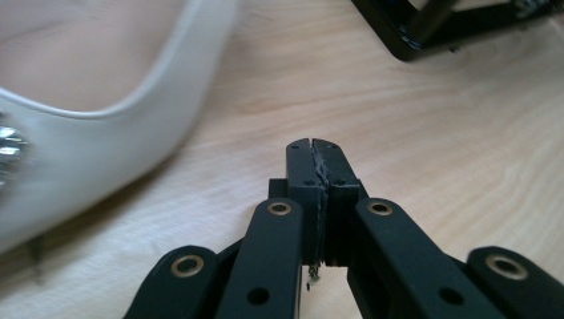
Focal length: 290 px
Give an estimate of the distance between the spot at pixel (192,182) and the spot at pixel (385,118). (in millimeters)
118 millimeters
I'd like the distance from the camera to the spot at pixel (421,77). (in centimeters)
20.4 centimeters
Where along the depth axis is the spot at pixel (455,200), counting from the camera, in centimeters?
16.4 centimeters
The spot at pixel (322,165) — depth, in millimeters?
92 millimeters
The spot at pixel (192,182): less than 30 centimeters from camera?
Yes
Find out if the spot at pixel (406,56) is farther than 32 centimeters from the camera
No
